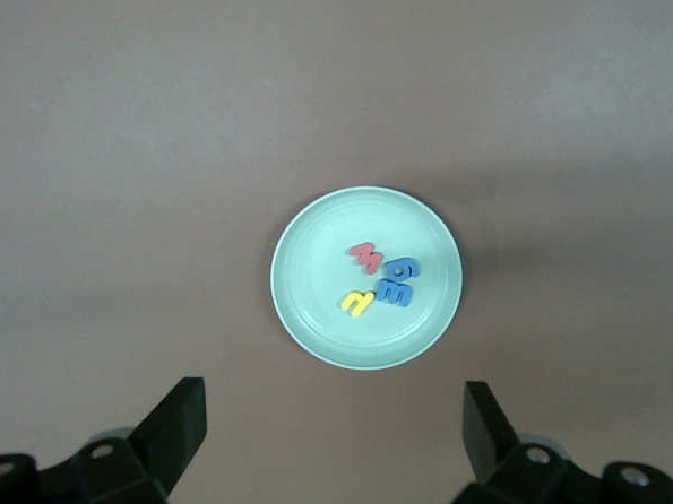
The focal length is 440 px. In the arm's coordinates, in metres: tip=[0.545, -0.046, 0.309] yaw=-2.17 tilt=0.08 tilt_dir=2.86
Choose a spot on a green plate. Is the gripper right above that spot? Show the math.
Green plate: pixel (316, 272)
Where the gripper would land: (346, 247)
Error right in the image ≈ -0.033 m
Error up in the image ≈ -0.028 m
Image right, in the arm's axes = (cos(yaw), sin(yaw)) = (cos(-2.17), sin(-2.17)) = (-0.564, -0.826)
Image up, in the arm's axes = (-sin(yaw), cos(yaw)) = (0.826, -0.564)
Move = error right × image right + error up × image up = -0.033 × (-0.564, -0.826) + (-0.028) × (0.826, -0.564) = (-0.005, 0.043) m
New position = tip + move = (0.545, -0.046) + (-0.005, 0.043) = (0.540, -0.003) m
Distance to move = √((-0.005)² + 0.043²) = 0.043 m
Lined up (within 0.02 m)? 0.043 ≥ 0.02, so no
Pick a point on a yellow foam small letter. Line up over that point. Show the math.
Yellow foam small letter: pixel (353, 297)
Where the gripper would land: (346, 247)
Error right in the image ≈ 0.007 m
Error up in the image ≈ -0.056 m
Image right, in the arm's axes = (cos(yaw), sin(yaw)) = (cos(-2.17), sin(-2.17)) = (-0.564, -0.826)
Image up, in the arm's axes = (-sin(yaw), cos(yaw)) = (0.826, -0.564)
Move = error right × image right + error up × image up = 0.007 × (-0.564, -0.826) + (-0.056) × (0.826, -0.564) = (-0.050, 0.026) m
New position = tip + move = (0.545, -0.046) + (-0.050, 0.026) = (0.495, -0.020) m
Distance to move = √((-0.050)² + 0.026²) = 0.056 m
Lined up before moving (within 0.02 m)? 0.056 ≥ 0.02, so no
